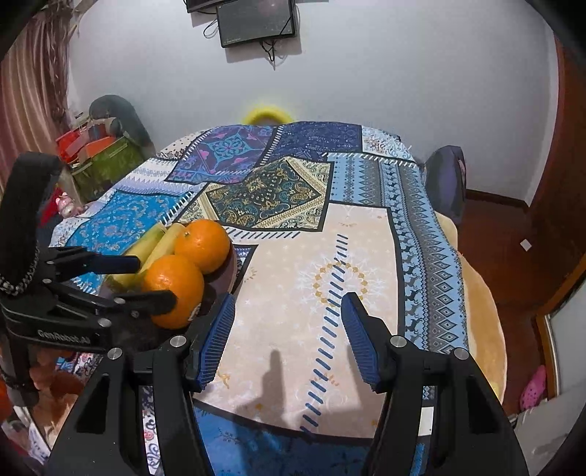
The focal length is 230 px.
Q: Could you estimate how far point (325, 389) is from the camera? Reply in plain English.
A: Point (325, 389) lies at roughly 15.2 cm from the camera.
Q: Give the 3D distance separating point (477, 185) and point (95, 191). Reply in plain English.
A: The actual distance between point (477, 185) and point (95, 191) is close to 268.1 cm.
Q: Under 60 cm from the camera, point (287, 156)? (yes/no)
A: yes
